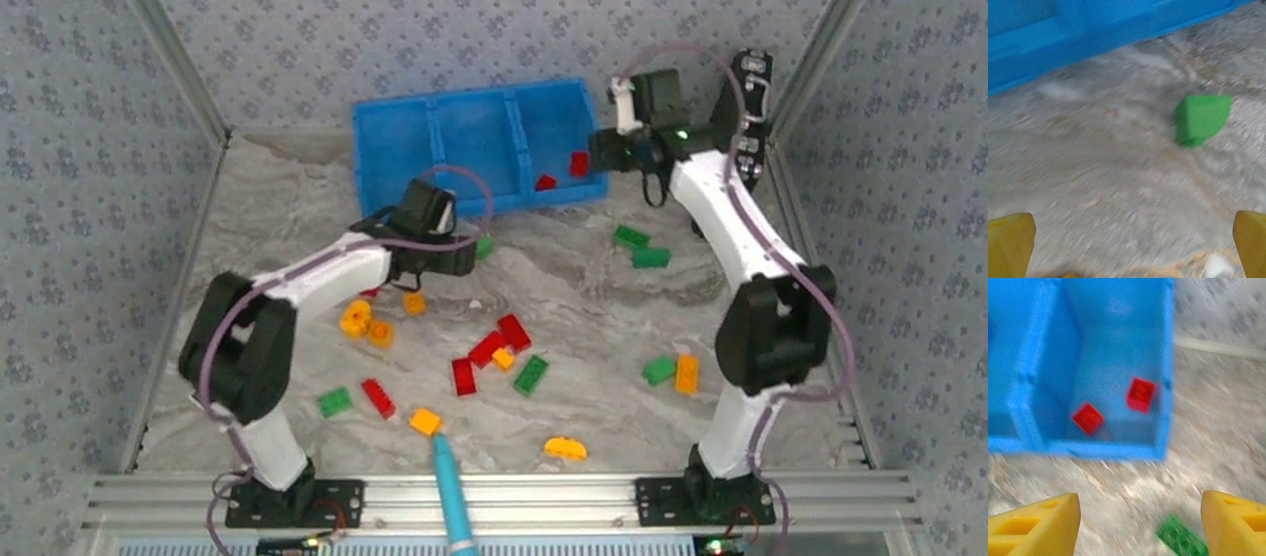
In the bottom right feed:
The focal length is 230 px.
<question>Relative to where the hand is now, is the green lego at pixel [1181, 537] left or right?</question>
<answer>right</answer>
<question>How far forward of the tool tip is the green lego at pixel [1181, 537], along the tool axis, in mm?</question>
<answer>110 millimetres</answer>
